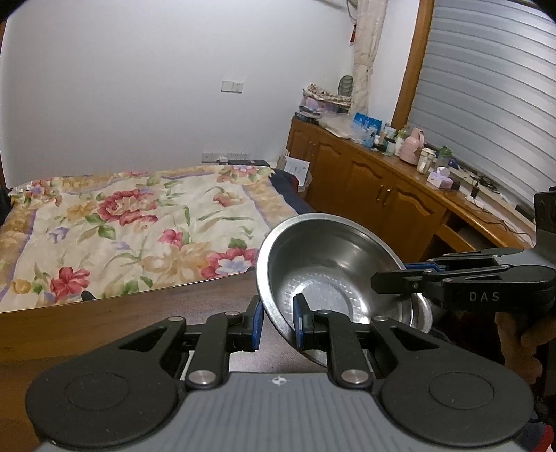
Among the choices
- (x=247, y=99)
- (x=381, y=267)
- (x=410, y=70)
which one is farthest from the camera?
(x=247, y=99)

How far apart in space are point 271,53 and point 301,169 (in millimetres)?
987

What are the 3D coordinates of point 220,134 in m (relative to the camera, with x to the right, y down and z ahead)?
(-0.476, -0.859, 1.873)

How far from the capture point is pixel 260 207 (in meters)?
1.089

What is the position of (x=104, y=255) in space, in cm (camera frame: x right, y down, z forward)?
(-53.6, 3.2, 66.1)

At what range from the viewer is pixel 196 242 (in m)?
0.830

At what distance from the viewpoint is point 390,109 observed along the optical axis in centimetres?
164.6

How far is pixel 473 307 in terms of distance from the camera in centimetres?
12.4

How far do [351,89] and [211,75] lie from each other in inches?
45.26

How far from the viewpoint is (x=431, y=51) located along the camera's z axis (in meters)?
1.241

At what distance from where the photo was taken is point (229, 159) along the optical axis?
2039 mm

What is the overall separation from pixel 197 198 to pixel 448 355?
1.081 m

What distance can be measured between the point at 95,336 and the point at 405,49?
2225mm

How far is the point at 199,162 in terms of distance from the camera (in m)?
1.933

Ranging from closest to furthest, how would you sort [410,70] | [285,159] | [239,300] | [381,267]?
[381,267], [239,300], [410,70], [285,159]

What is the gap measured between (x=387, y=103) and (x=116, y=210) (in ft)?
6.179

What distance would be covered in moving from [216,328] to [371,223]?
1.503 meters

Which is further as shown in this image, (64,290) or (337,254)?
(64,290)

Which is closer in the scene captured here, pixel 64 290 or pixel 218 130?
pixel 64 290

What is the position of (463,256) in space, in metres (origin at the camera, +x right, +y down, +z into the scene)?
(0.166, 0.011, 0.197)

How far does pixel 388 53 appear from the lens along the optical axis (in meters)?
1.500

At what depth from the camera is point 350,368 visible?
0.065 m

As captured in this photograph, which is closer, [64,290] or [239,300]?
[239,300]
